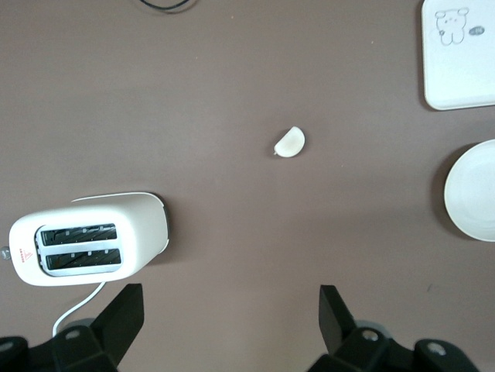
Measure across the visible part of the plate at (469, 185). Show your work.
Physical span ≈ 16.9 cm
Edge pixels: (469, 149), (469, 235)
Span in the image = 235 − 149 = 86 px
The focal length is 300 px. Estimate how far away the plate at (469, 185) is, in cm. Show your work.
Distance = focal length × physical span ÷ span in the image = 300 × 16.9 ÷ 86 = 59.0 cm
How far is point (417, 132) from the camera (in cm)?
59.4
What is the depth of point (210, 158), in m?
0.621
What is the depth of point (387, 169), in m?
0.605
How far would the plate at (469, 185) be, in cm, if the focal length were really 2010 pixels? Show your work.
Distance = focal length × physical span ÷ span in the image = 2010 × 16.9 ÷ 86 = 395.0 cm
